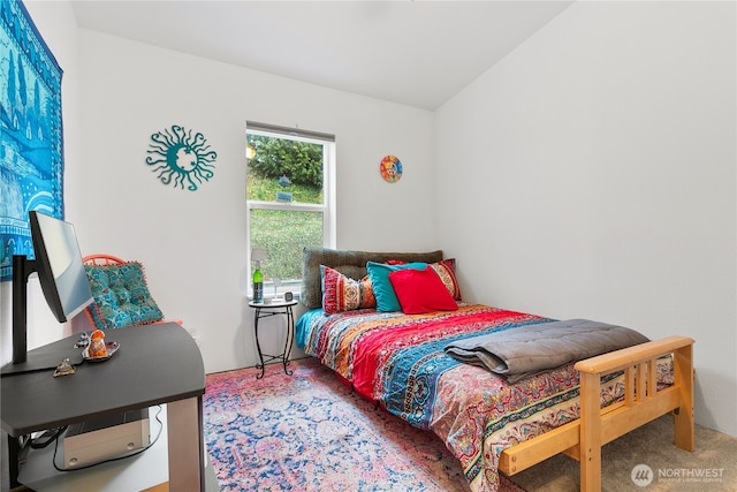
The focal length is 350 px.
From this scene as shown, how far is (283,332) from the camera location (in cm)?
309

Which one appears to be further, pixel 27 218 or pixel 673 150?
pixel 673 150

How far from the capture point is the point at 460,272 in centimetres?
353

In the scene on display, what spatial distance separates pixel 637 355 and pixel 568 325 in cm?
53

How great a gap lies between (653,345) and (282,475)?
174cm

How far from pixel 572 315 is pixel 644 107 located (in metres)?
1.37

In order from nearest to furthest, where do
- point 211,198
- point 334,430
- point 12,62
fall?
point 12,62, point 334,430, point 211,198

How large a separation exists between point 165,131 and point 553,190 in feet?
9.65

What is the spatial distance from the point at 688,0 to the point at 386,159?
2324 millimetres

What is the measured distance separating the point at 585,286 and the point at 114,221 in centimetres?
333

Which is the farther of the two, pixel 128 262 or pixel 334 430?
pixel 128 262

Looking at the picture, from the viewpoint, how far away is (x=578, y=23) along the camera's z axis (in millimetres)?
2404

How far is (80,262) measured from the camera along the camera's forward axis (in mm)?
1384

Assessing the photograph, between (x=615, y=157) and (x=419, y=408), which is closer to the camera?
(x=419, y=408)

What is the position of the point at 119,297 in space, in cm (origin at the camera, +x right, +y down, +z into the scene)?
(-161, 33, 227)

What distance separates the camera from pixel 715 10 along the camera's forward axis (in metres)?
1.80

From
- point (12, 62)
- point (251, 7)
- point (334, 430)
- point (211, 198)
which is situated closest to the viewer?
point (12, 62)

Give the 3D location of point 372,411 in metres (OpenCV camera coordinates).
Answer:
(0.02, 1.01, 2.15)

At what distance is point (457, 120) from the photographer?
139 inches

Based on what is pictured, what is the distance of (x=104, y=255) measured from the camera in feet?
8.05

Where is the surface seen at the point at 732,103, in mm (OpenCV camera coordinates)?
(1803, -706, 1746)

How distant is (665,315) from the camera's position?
200cm

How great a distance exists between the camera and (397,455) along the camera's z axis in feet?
5.57
